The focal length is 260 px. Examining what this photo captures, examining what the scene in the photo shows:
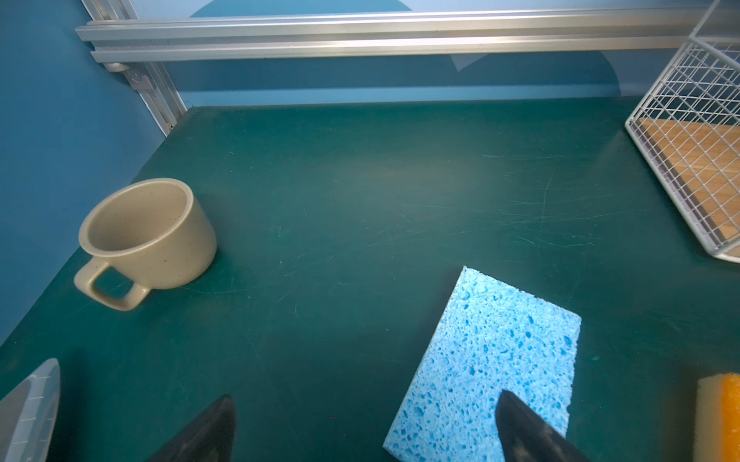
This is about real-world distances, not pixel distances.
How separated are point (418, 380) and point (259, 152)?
27.6 cm

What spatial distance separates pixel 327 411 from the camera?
0.489ft

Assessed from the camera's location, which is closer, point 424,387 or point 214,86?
point 424,387

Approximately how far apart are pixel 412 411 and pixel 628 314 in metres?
0.165

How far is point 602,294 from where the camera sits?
0.186 metres

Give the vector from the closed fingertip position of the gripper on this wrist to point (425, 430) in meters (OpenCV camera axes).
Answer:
(0.030, 0.038, 0.036)

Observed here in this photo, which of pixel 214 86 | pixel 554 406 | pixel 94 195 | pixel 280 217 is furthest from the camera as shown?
pixel 214 86

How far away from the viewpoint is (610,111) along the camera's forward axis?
0.326 m

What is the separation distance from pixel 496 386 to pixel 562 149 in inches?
10.50

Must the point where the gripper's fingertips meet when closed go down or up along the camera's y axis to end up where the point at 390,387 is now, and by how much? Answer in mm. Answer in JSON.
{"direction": "down", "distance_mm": 30}

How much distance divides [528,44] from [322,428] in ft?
1.309

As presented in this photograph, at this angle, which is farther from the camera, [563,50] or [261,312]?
[563,50]

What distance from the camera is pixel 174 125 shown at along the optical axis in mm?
368

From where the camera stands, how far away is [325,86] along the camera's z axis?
0.355 m

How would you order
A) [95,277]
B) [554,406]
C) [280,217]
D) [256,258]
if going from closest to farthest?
[554,406] → [95,277] → [256,258] → [280,217]

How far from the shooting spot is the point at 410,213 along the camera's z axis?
0.236 meters

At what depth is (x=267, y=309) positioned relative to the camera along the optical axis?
0.187m

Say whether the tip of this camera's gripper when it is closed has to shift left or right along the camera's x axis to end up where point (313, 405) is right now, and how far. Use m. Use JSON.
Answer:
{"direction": "left", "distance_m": 0.031}

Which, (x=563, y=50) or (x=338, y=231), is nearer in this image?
(x=338, y=231)

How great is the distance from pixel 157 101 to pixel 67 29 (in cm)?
9.4

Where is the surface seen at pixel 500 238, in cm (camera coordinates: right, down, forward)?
(11.2, -0.4, 21.7)

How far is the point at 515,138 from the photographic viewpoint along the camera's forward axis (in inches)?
11.81

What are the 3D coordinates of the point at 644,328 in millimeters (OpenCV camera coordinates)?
(185, 52, 172)

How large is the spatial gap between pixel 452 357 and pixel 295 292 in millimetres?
115

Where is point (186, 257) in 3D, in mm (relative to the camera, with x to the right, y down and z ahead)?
(-126, 9, 181)

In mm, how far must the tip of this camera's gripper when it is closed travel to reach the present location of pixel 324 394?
73

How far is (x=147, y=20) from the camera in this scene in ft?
0.934
